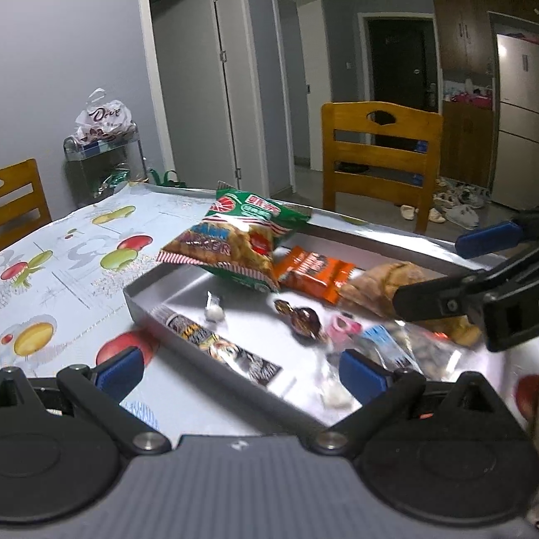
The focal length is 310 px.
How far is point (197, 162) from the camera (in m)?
2.618
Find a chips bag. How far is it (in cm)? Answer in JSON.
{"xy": [233, 243], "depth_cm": 25.6}
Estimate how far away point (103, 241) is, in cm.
45.1
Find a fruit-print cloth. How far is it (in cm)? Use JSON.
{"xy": [42, 307], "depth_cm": 32.0}
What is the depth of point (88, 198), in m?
1.292
